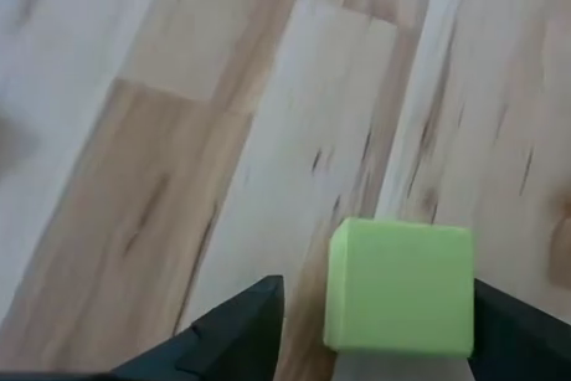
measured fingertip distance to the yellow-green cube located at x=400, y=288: 22 millimeters.
